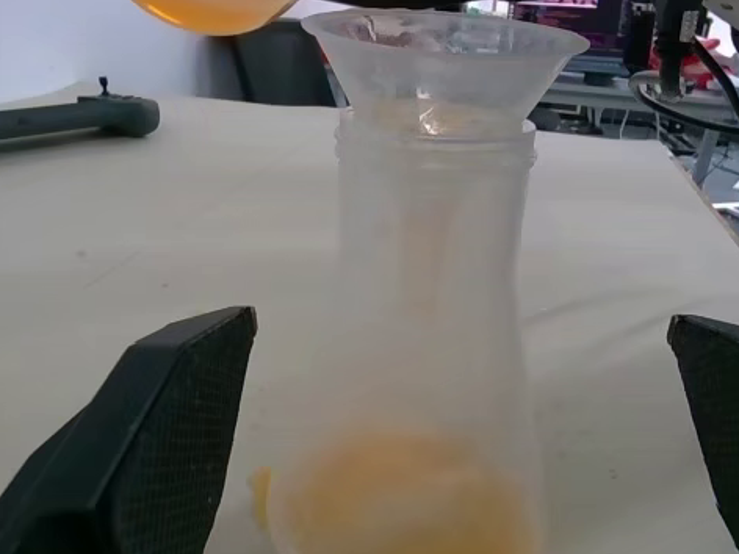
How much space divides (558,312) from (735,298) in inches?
4.90

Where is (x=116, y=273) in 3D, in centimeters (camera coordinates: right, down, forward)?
(-14.6, -0.2, 36.9)

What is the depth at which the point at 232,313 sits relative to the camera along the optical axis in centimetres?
9.7

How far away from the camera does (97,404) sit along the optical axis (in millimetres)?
68

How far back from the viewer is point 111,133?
27.12 inches

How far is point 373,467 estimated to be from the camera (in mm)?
220

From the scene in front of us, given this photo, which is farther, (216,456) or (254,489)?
(254,489)

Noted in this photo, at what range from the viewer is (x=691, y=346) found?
94 mm

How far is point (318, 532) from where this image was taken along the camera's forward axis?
19.2 cm

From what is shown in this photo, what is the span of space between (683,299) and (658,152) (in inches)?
15.44

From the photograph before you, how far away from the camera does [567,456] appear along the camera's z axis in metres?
0.23

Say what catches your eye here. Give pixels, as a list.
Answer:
- little orange liquid (187, 3)
- clear funnel (437, 53)

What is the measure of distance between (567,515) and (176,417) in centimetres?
16.9

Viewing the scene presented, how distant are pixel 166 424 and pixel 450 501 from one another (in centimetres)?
15.8

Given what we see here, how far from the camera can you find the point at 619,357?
0.29 meters

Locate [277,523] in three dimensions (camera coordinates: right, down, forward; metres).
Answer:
(-0.029, 0.078, 0.195)

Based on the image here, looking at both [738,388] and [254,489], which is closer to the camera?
[738,388]

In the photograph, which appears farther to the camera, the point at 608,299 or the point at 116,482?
the point at 608,299
